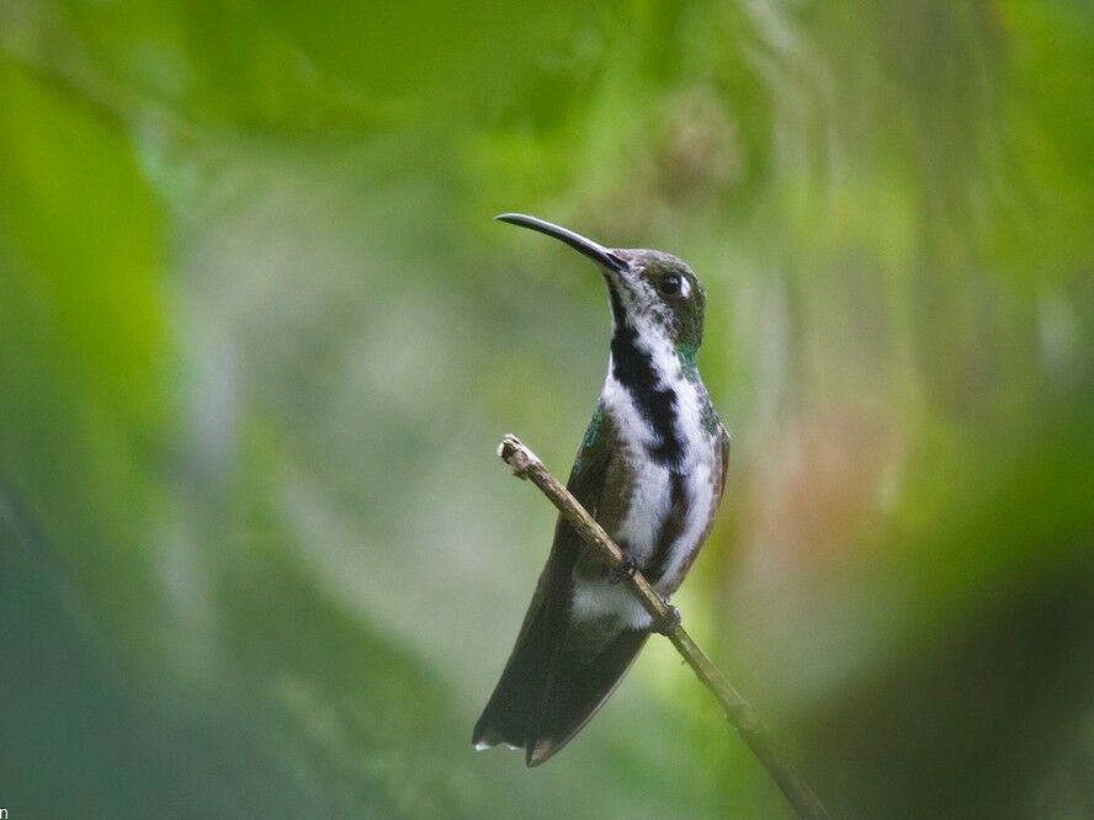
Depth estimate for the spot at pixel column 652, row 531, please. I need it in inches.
12.6 inches, roughly.
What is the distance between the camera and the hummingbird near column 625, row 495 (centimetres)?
Roughly 32.1 centimetres from the viewpoint.
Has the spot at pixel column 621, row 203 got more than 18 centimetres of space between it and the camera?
yes
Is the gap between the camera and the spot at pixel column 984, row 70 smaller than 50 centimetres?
yes
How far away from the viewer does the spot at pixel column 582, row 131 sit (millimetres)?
The camera is 342 millimetres from the spot at pixel column 582, row 131.
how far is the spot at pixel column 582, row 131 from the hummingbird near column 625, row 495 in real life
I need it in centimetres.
Somewhere around 7.0 centimetres.
